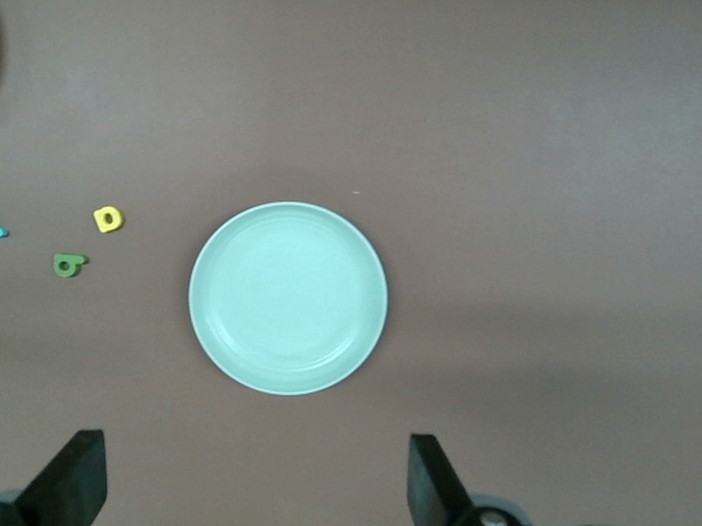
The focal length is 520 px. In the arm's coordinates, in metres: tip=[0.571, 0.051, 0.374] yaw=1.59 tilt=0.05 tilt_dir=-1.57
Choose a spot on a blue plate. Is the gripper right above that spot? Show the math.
Blue plate: at (287, 291)
Going straight down, the gripper lands at: (299, 273)
Error right in the picture ≈ -0.012 m
Error up in the picture ≈ -0.020 m
Picture right, in the arm's axes = (cos(yaw), sin(yaw)) = (cos(1.59), sin(1.59)) = (-0.019, 1.000)
Picture up, in the arm's axes = (-sin(yaw), cos(yaw)) = (-1.000, -0.019)
Move = error right × picture right + error up × picture up = -0.012 × (-0.019, 1.000) + (-0.020) × (-1.000, -0.019) = (0.020, -0.012) m
Goal = tip + move = (0.571, 0.051) + (0.020, -0.012) = (0.591, 0.039) m
Length of the move = √(0.020² + (-0.012)²) = 0.023 m
Lined up (within 0.02 m)? 0.023 ≥ 0.02, so no
